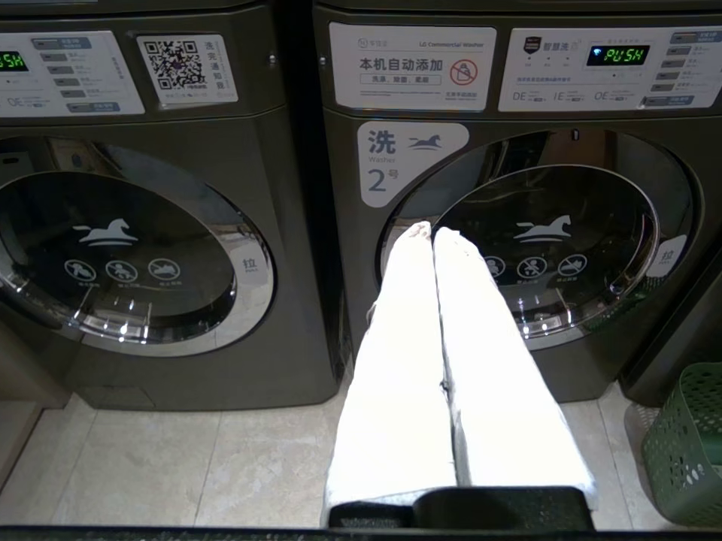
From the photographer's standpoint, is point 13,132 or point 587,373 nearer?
point 13,132

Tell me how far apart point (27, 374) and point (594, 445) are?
1385 mm

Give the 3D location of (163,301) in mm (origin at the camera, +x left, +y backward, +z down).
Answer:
(377, -972, 59)

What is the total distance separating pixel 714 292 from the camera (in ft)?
3.03

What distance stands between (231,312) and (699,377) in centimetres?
99.4

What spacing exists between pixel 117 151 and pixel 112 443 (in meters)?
0.88

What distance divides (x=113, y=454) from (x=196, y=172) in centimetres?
88.8

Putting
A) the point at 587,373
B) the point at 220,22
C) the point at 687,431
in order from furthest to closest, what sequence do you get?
the point at 587,373
the point at 687,431
the point at 220,22

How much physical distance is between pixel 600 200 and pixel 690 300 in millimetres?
406

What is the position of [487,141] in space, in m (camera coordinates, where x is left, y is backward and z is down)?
(-0.172, -0.668, -0.176)

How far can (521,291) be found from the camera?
3.044ft

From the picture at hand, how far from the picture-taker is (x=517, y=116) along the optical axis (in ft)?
2.08

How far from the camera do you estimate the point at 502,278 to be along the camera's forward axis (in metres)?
0.90

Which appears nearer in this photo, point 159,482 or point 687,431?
point 687,431

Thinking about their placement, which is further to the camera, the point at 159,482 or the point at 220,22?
the point at 159,482

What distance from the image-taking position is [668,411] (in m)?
1.02

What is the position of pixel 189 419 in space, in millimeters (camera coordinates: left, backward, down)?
(444, -1305, 386)

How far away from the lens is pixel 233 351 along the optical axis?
108.7 centimetres

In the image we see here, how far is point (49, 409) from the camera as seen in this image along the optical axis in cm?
135.3

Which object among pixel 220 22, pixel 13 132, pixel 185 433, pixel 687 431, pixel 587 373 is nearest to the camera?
pixel 220 22

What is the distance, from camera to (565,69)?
1.913ft

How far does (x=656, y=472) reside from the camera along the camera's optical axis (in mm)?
1083

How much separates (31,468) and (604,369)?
1419mm
